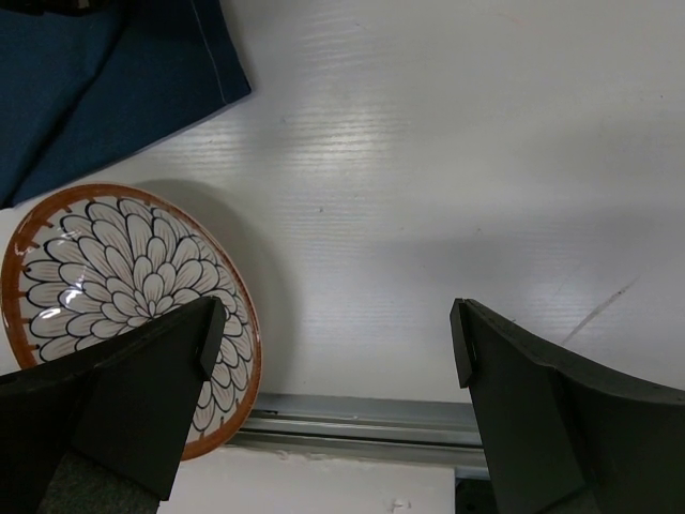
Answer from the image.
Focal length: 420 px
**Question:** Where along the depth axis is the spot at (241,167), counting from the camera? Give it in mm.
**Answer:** 278 mm

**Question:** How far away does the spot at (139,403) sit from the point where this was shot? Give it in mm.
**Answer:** 98 mm

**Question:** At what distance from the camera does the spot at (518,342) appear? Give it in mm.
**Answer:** 101 mm

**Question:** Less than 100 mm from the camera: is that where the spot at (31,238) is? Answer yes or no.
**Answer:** No

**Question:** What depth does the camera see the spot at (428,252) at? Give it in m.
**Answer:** 0.265 m

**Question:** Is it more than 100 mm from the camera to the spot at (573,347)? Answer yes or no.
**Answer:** Yes

